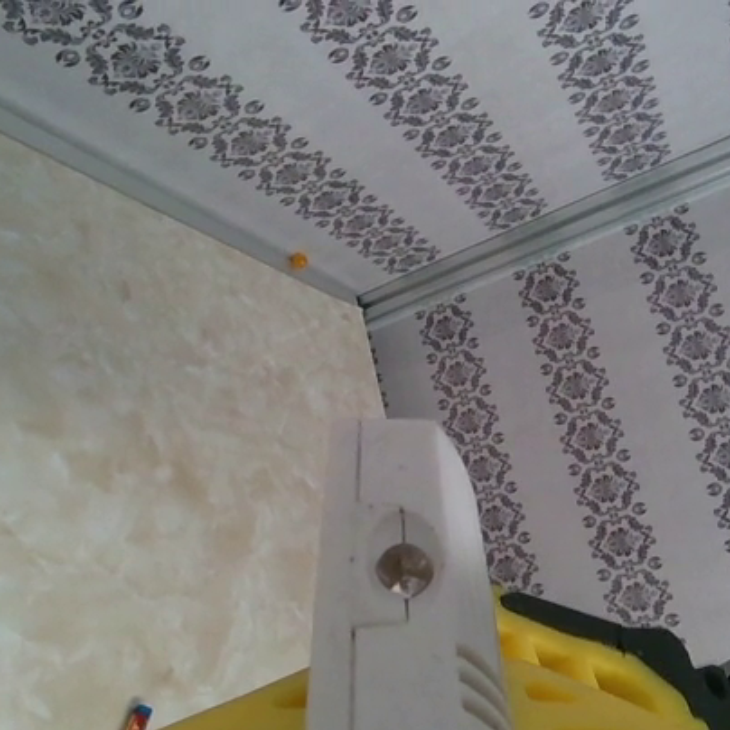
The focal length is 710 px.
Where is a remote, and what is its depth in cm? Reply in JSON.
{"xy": [393, 689], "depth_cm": 5.6}
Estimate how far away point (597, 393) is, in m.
0.790
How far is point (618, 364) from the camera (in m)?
0.781
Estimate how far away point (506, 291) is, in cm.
84.5
